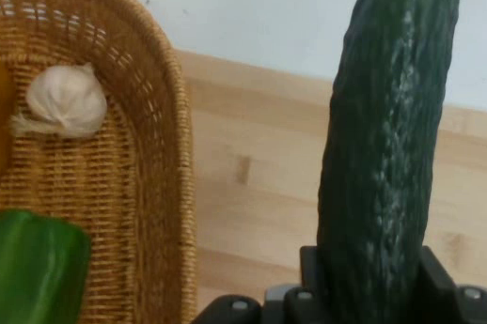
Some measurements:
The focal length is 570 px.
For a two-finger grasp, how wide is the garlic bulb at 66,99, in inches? 2.0 in
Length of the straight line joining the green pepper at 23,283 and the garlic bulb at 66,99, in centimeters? 11.7 cm
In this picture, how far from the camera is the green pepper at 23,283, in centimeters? 32.3 cm
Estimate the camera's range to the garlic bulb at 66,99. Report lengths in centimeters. 36.3 cm
